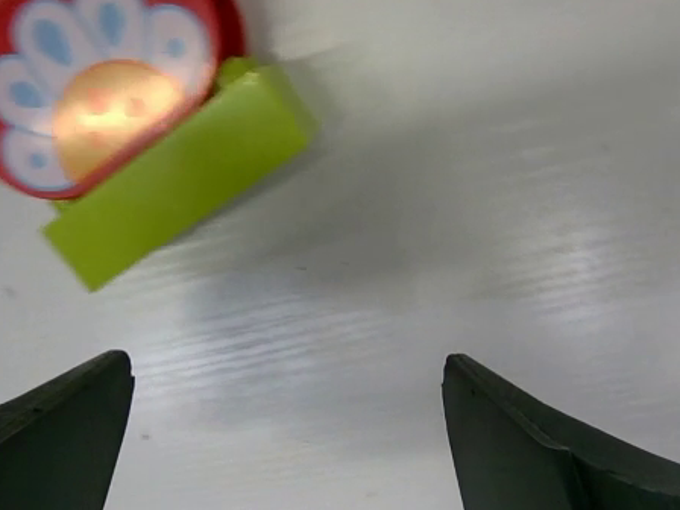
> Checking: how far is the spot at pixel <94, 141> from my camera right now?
Somewhere near 0.127 metres.
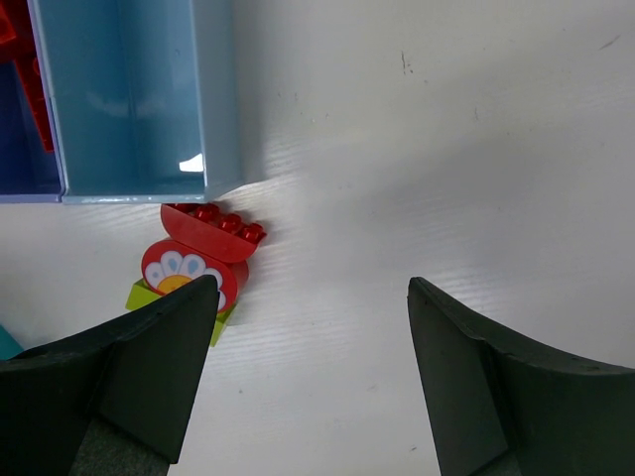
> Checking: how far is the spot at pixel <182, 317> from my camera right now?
Somewhere near 0.116 metres.
